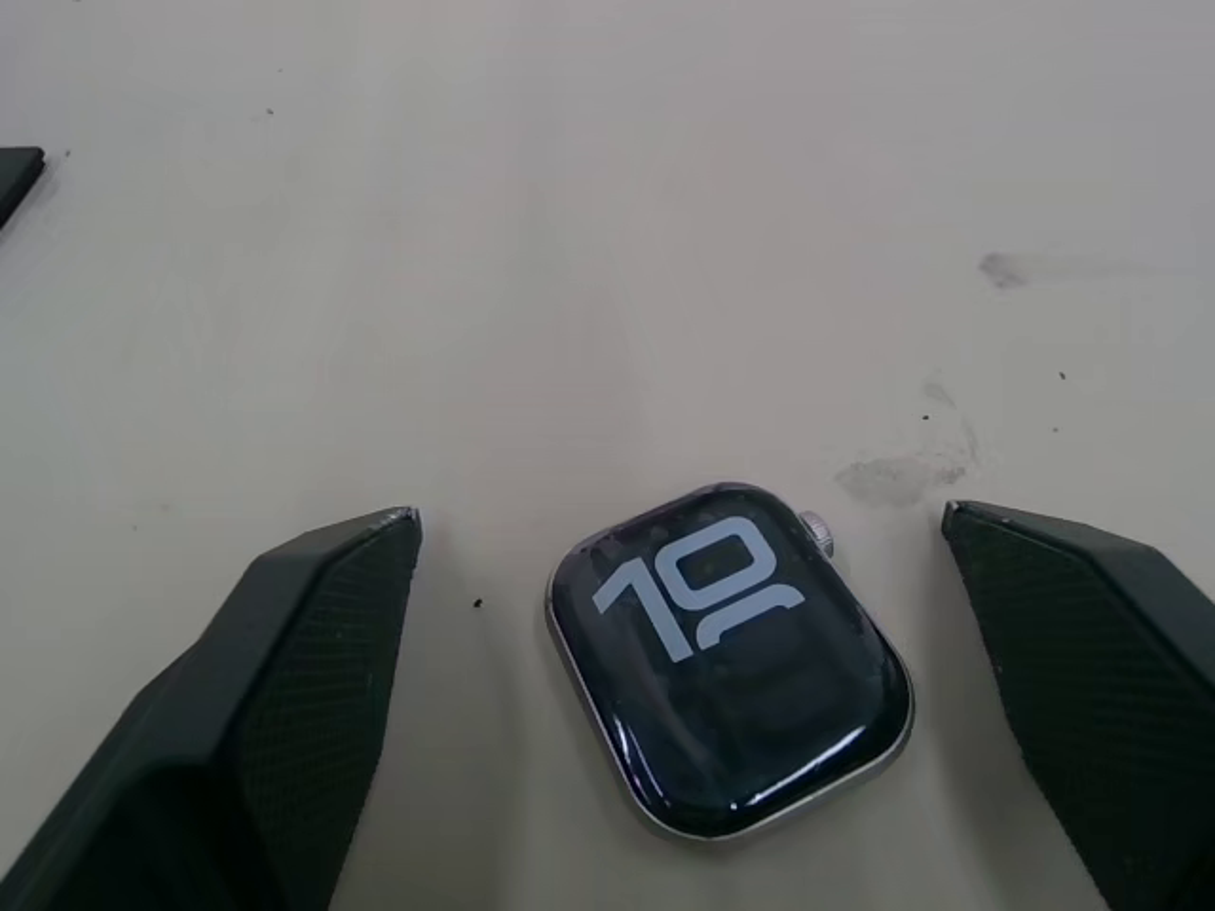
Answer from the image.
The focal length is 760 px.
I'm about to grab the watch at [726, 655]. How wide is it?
34mm
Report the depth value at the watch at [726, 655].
87mm
